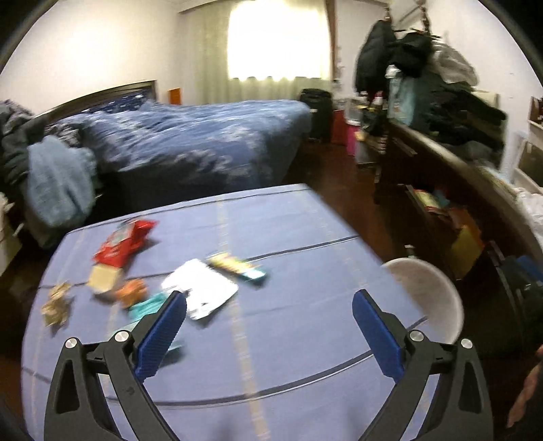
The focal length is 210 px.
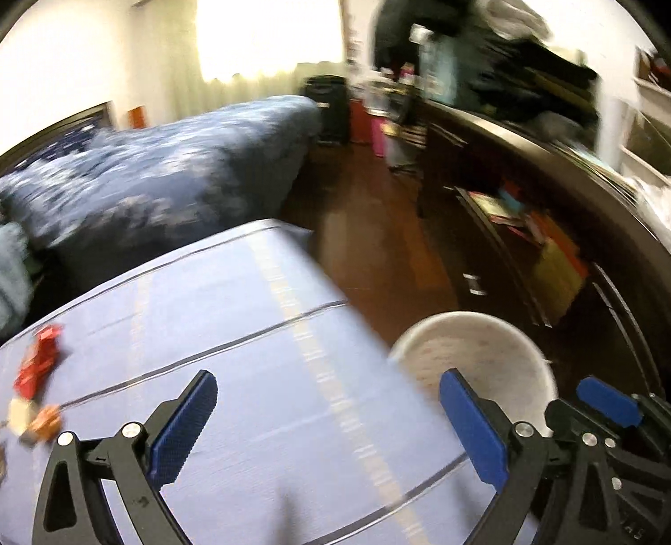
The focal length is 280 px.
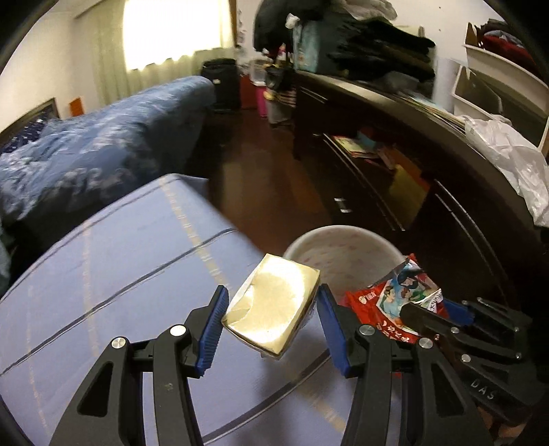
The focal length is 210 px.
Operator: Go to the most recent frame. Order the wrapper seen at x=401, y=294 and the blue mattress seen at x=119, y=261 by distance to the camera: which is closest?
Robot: Closer: the wrapper
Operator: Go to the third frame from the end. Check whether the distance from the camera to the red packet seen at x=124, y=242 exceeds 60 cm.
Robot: No.
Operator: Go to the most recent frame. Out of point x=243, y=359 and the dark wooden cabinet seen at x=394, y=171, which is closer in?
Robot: It's point x=243, y=359.
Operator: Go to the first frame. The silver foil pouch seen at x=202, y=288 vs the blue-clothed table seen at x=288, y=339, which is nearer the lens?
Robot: It looks like the blue-clothed table is nearer.
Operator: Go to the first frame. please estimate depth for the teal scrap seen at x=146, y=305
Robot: Depth: 19.9 cm.
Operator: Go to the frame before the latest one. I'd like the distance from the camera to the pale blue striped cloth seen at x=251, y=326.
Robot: I'd estimate 22.5 cm.
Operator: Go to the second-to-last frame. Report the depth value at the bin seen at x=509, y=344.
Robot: Estimated at 30.9 cm.
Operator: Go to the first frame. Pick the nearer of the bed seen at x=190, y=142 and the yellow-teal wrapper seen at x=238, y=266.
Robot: The yellow-teal wrapper is nearer the lens.
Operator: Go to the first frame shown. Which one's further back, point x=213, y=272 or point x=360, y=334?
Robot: I'd go with point x=213, y=272.
